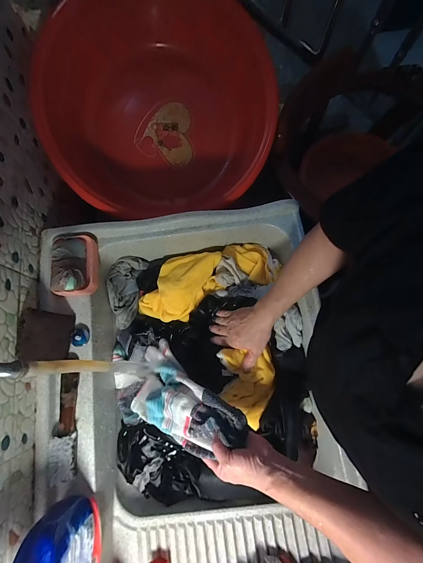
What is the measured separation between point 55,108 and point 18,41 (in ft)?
0.435

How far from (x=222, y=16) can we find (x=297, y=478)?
0.839 m

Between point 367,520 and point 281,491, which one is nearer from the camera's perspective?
point 367,520

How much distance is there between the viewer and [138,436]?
23.90 inches

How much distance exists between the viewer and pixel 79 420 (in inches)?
19.96

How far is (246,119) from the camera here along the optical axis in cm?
82.6

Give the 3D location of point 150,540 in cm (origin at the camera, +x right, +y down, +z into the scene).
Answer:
(-11.7, 49.3, 51.9)

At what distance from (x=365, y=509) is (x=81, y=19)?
1.122 metres

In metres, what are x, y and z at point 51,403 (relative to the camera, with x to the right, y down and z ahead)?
(-0.296, 0.226, 0.499)

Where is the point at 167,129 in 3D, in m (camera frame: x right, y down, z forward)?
(-0.121, -0.415, 0.730)

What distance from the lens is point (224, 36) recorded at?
586mm

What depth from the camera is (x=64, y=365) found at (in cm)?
39.9

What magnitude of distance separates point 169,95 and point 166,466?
38.99 inches

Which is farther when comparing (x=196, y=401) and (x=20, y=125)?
(x=20, y=125)

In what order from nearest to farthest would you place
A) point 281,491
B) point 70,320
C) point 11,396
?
point 281,491 → point 11,396 → point 70,320

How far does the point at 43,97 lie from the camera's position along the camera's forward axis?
0.626 metres

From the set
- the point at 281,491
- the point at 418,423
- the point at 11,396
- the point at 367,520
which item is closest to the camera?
the point at 418,423

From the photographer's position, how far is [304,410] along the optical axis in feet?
1.948

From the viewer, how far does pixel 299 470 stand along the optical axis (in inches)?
15.83

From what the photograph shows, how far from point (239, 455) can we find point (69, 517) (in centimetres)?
26.7

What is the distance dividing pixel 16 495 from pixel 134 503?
0.234 metres

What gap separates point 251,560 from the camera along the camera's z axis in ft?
1.628

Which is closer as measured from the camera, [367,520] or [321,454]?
[367,520]
